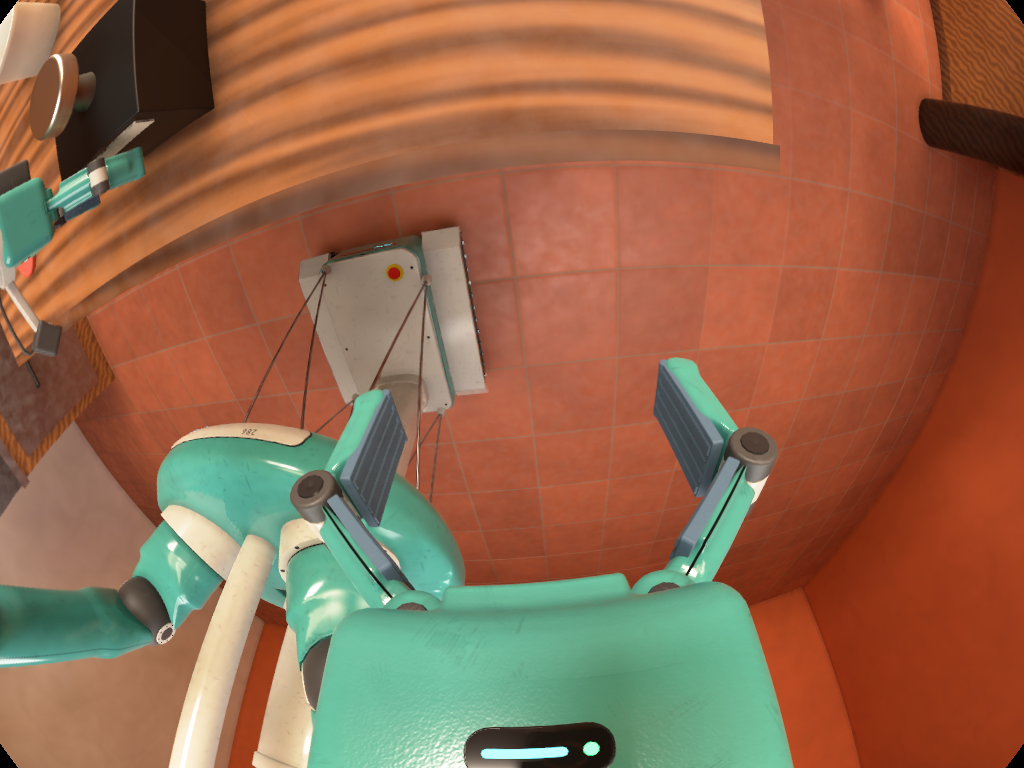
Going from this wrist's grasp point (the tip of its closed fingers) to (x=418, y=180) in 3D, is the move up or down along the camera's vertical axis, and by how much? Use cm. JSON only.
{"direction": "up", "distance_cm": 15.5}

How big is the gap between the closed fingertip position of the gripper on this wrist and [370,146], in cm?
22.9

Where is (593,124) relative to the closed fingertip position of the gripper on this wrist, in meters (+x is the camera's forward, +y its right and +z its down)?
(0.084, 0.053, -0.191)

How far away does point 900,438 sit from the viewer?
5.516ft

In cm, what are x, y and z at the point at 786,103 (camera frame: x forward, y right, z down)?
(75.6, 90.2, -92.1)

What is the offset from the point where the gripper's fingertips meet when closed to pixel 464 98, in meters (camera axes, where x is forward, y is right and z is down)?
(0.073, -0.038, -0.205)

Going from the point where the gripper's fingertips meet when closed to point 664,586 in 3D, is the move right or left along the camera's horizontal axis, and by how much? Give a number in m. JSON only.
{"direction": "right", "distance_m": 0.023}

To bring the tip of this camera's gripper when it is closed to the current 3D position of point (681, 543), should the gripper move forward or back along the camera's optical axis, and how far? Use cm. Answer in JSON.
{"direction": "back", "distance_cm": 6.6}

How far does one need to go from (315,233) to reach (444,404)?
703 millimetres

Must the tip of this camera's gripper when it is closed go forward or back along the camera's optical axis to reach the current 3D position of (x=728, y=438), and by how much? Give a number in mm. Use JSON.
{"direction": "back", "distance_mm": 42}

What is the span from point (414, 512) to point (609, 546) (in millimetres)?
1935

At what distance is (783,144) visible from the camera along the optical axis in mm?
842

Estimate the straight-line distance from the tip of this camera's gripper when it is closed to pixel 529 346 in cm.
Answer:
116.1

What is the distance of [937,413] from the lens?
4.760 ft

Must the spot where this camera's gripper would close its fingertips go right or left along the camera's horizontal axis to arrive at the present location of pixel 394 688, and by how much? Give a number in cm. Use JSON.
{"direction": "left", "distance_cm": 2.2}

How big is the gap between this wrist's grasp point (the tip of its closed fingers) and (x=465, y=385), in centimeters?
106.4

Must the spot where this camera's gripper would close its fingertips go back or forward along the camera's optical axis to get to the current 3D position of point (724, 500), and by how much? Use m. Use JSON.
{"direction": "back", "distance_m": 0.061}

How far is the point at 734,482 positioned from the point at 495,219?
109.5 centimetres

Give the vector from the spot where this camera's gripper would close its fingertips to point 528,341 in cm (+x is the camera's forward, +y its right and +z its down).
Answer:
(114.1, 5.1, -15.1)

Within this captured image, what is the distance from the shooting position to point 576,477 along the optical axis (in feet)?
5.481
